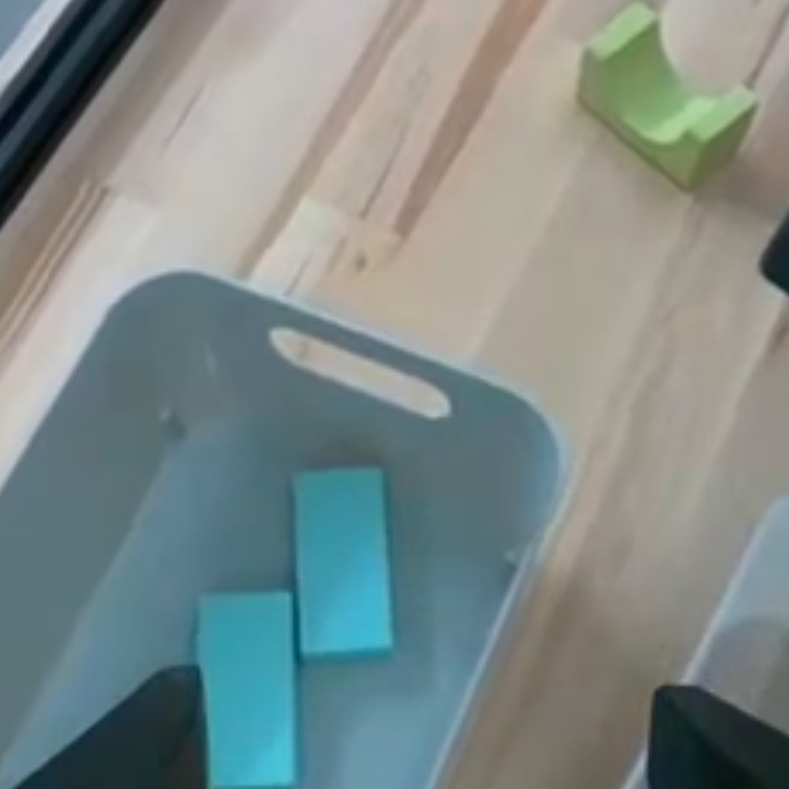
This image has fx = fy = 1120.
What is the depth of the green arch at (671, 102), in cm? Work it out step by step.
True span ≈ 6.7 cm
Edges: (593, 35), (731, 154)
Span in pixels = √((731 − 593)² + (154 − 35)²) = 182 px
Depth = focal length × true span ÷ span in pixels = 1120 × 6.7 ÷ 182 = 41.2 cm
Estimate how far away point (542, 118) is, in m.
0.433
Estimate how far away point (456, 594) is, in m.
0.368
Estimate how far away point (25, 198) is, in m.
0.425
